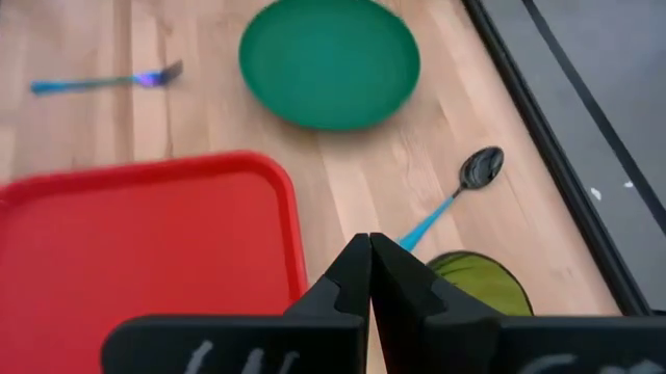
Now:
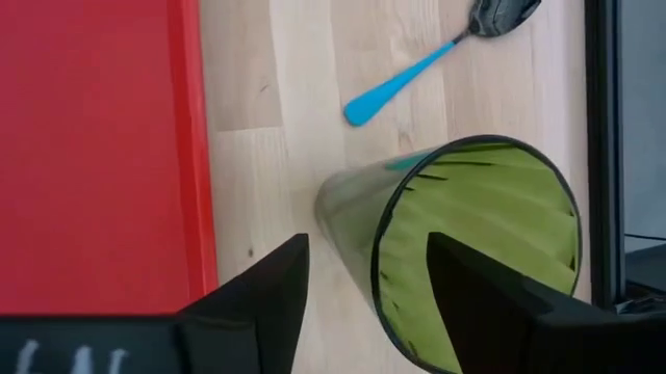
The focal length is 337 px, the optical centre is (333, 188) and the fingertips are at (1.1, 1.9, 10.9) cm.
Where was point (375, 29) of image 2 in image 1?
[400, 199]
